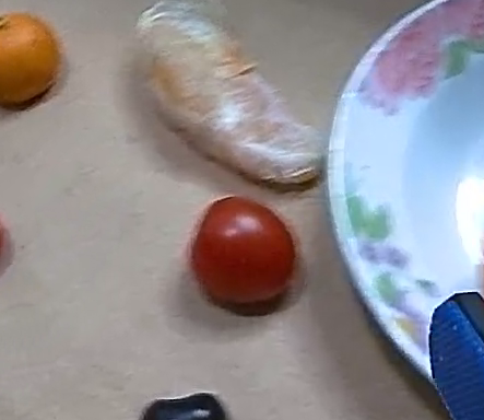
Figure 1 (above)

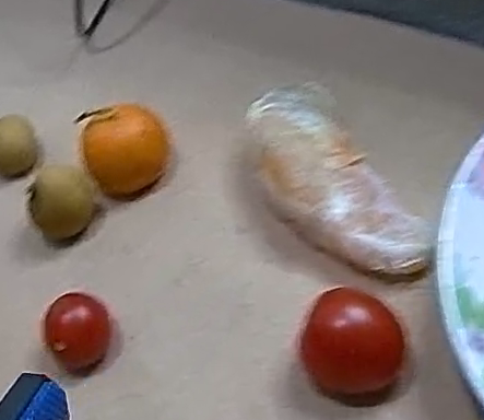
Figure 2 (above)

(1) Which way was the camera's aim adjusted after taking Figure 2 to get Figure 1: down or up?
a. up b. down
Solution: b.
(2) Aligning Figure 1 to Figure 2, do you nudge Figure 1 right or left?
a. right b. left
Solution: a.
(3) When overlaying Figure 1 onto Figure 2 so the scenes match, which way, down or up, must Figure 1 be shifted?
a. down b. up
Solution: a.
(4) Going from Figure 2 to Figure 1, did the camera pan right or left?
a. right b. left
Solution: a.
